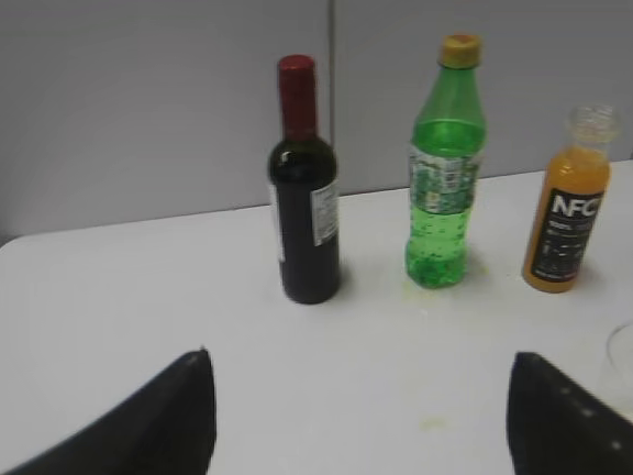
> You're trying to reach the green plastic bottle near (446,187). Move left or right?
right
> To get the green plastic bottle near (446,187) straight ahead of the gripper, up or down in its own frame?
down
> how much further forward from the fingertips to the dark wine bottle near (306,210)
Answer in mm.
338
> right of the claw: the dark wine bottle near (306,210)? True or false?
False.
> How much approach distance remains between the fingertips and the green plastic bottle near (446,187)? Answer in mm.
359
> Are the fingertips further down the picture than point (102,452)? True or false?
False.
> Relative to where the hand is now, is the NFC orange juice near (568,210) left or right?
right
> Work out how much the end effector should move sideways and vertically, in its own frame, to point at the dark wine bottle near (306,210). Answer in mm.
43 left, 57 down
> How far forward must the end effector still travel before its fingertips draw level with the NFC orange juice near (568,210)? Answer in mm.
358
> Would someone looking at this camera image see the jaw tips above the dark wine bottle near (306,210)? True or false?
False.
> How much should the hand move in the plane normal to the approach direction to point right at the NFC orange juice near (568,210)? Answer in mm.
187 right, 63 down
